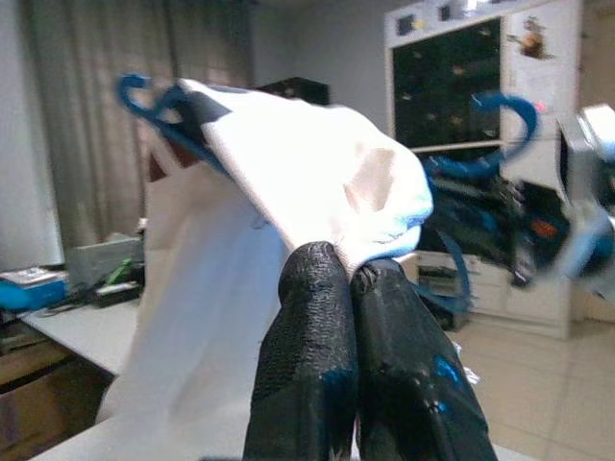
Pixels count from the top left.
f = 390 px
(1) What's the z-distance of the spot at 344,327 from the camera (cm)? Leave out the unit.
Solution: 6.4
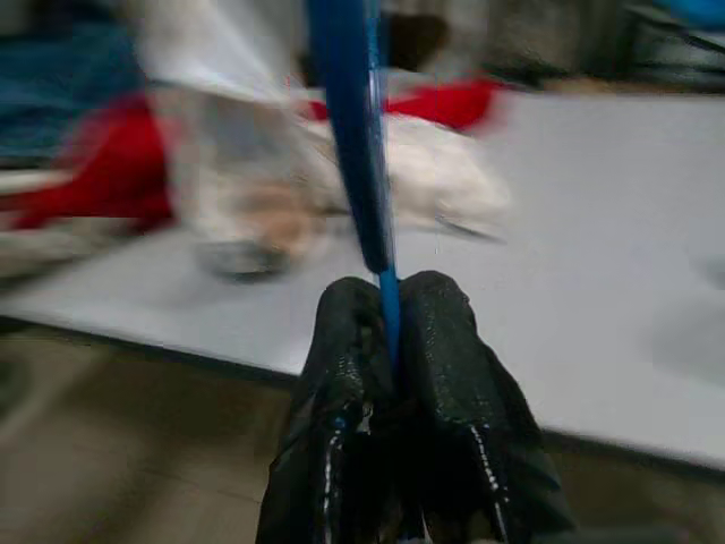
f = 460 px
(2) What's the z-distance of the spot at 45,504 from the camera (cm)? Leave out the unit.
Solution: 82.5
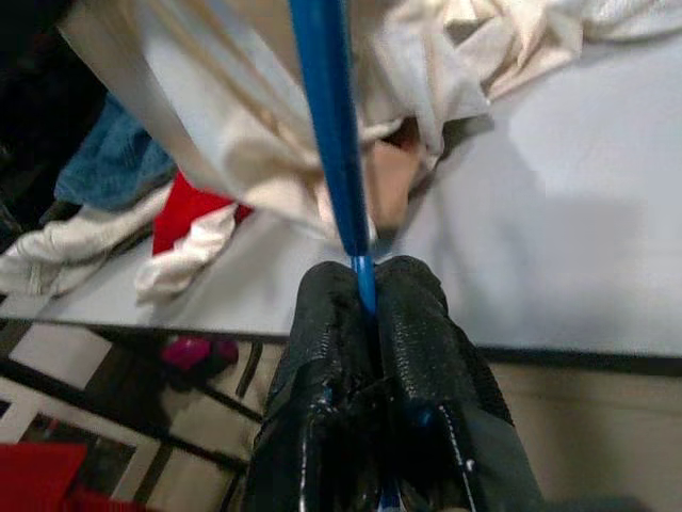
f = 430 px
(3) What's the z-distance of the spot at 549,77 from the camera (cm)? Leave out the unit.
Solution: 25.1
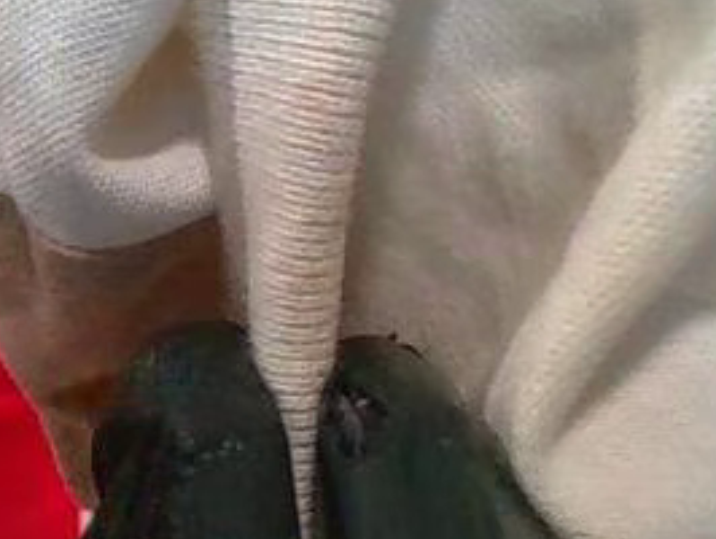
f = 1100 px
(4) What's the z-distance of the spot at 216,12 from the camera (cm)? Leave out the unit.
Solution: 8.4
